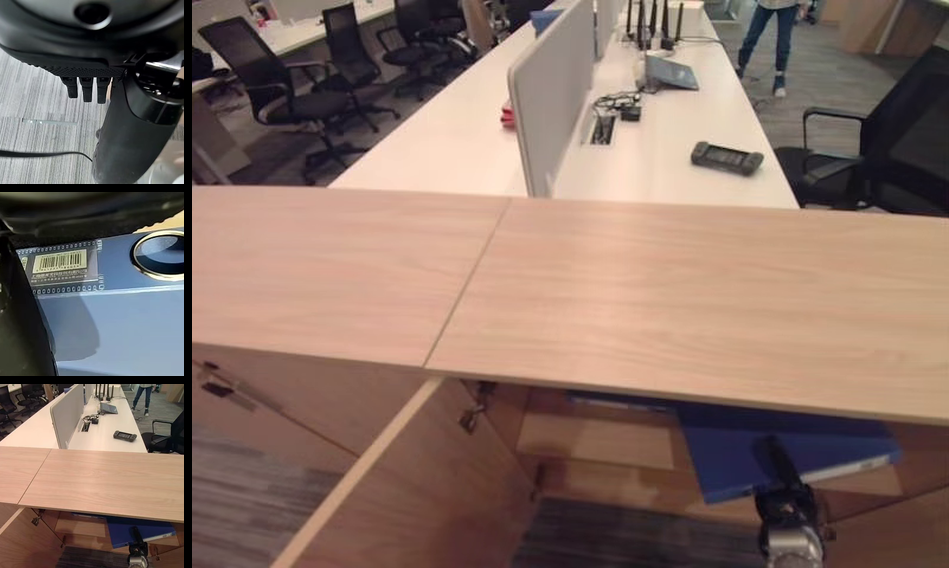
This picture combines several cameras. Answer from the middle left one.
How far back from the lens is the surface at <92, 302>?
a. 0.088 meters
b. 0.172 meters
a
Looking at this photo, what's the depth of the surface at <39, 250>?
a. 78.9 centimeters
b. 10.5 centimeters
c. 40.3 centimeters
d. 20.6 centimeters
b
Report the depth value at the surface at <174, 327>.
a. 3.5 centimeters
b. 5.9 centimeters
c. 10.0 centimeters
c
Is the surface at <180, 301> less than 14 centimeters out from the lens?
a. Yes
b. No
a
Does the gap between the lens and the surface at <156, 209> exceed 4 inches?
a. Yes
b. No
b
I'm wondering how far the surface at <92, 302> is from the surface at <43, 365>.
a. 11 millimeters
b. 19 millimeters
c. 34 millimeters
c
